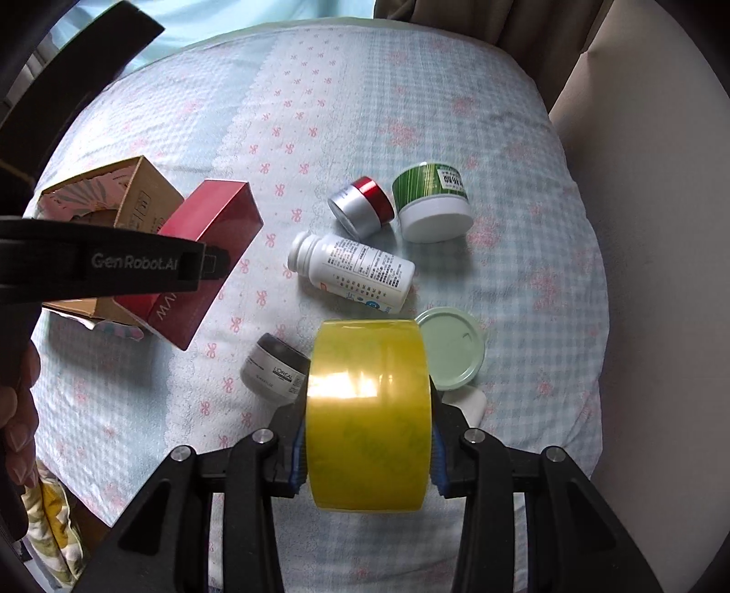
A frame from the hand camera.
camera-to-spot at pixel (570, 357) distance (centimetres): 25.6
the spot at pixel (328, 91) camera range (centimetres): 30.4
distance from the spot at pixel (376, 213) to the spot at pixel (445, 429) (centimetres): 20.2
